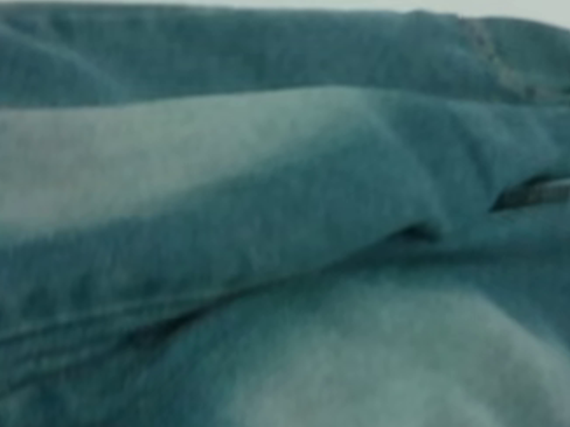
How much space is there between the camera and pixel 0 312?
0.693 ft

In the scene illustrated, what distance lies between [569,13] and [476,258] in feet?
1.183

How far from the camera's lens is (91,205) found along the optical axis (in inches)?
11.55

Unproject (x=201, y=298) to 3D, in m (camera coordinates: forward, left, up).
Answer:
(0.257, 0.020, -0.021)

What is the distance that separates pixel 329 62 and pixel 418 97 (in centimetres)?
7.7

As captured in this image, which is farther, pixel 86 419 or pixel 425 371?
pixel 425 371

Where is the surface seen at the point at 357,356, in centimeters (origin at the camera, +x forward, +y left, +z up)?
(31.9, -2.2, -4.3)

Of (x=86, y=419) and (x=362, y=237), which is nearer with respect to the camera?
(x=86, y=419)

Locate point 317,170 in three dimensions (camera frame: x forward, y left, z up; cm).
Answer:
(29.4, -0.9, 1.2)

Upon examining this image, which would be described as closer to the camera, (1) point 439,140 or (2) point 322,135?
(2) point 322,135

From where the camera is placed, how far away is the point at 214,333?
11.08 inches

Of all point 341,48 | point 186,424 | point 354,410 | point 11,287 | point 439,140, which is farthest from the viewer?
point 341,48

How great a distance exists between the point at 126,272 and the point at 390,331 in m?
0.123

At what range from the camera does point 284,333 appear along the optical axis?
310mm

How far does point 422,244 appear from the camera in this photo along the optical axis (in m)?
0.347

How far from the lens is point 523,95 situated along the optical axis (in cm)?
50.8

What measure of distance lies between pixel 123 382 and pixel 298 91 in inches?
5.30

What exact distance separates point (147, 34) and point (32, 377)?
22.8 cm

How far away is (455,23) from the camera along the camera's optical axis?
50.8 centimetres

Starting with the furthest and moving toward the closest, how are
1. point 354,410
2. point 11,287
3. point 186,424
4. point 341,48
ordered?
point 341,48
point 354,410
point 186,424
point 11,287

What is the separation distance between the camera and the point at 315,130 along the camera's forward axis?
0.332 meters

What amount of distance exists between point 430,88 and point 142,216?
0.831 ft

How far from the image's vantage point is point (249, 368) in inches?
11.49
